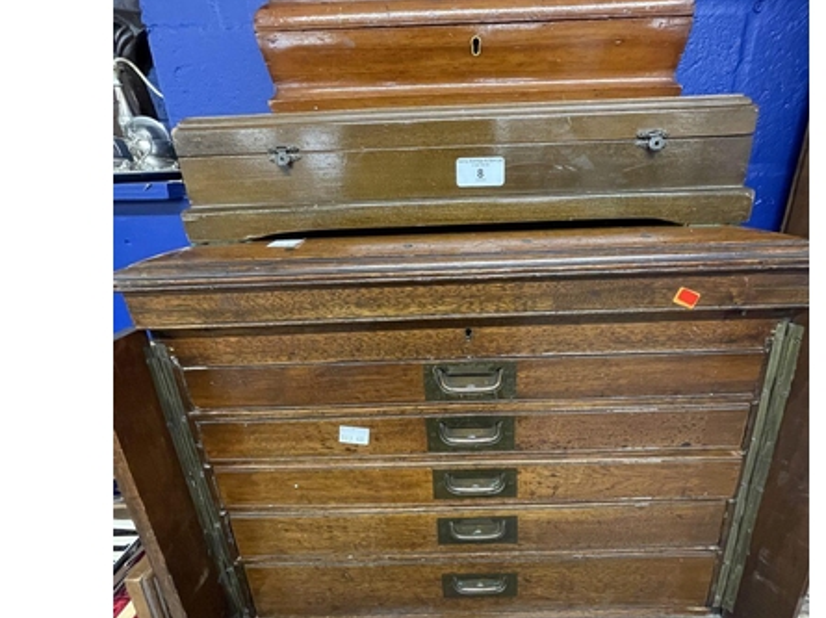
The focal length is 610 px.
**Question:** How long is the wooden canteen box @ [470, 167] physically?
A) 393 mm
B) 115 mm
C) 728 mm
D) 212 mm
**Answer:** A

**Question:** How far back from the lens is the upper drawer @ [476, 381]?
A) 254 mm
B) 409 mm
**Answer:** B

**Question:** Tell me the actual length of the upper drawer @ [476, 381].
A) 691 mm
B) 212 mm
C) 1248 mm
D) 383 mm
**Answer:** D

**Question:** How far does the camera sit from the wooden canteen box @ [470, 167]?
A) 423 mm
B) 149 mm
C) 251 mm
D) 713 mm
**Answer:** A

